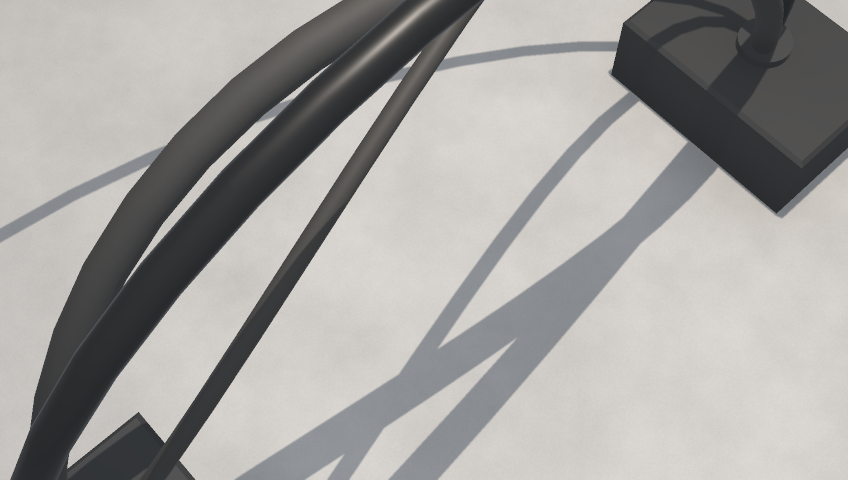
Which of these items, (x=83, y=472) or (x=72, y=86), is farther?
(x=72, y=86)

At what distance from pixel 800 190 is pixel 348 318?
22.8 centimetres

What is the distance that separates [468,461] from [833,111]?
0.759 ft

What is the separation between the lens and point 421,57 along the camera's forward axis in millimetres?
296

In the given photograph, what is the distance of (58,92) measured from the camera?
60.8 cm

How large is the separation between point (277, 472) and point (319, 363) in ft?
0.17

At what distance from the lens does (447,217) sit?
574mm

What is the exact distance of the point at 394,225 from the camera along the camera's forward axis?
57.2 cm

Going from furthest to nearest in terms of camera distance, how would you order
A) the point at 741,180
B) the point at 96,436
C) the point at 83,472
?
the point at 741,180
the point at 96,436
the point at 83,472

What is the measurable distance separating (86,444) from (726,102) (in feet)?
1.08

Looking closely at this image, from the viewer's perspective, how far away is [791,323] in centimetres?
54.8

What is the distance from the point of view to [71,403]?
25.3cm

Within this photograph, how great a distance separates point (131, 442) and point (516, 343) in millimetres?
197

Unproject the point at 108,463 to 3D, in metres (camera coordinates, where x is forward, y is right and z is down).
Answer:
(0.410, -0.109, 0.078)

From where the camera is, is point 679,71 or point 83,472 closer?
point 83,472

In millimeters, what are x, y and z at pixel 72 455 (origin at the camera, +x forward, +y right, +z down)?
(523, -156, 95)

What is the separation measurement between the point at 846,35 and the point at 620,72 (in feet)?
0.36

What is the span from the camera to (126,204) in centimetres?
29.8

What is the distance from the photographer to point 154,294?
9.45 inches

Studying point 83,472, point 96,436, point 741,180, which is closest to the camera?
point 83,472

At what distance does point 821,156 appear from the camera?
54.8 centimetres

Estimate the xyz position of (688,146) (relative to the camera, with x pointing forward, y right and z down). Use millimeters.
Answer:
(591, 132, -47)
